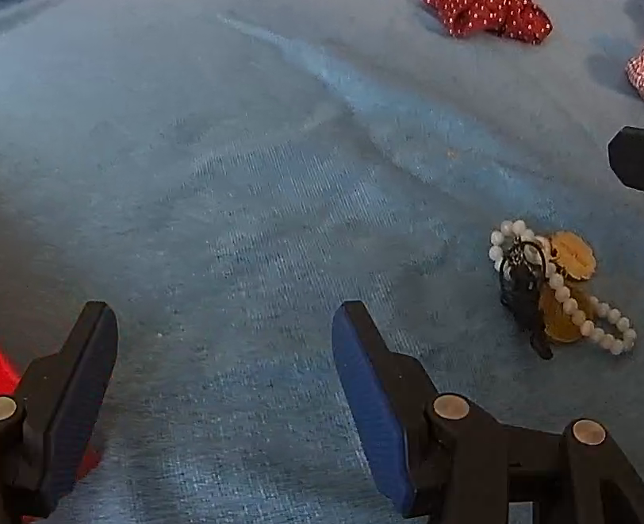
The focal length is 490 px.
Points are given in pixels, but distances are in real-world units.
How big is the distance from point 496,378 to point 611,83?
253 millimetres

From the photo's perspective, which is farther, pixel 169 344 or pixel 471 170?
pixel 471 170

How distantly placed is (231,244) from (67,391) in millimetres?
123

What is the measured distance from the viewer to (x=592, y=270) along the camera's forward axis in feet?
0.624

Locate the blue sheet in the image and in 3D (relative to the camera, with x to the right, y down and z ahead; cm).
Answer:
(230, 149), at (-4.5, -5.5, 23.2)

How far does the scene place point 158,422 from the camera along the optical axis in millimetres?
146

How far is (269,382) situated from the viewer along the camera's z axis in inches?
6.26

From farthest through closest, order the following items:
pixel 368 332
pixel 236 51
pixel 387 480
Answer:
pixel 236 51, pixel 368 332, pixel 387 480

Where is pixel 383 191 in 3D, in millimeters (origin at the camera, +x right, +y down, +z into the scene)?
(28, -31, 218)

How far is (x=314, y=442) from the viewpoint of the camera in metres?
0.146

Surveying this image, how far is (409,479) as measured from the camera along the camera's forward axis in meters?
0.073

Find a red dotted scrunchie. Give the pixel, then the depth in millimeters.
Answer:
[484, 4], 293 millimeters

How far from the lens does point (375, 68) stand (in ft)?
0.925

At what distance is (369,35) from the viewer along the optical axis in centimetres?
31.1

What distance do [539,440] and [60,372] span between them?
0.301 feet

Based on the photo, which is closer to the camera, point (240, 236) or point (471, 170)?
point (240, 236)

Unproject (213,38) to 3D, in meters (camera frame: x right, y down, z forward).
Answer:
(-0.072, -0.155, 0.307)

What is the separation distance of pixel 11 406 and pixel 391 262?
0.489 ft

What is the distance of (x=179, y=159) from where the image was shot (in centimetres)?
22.7
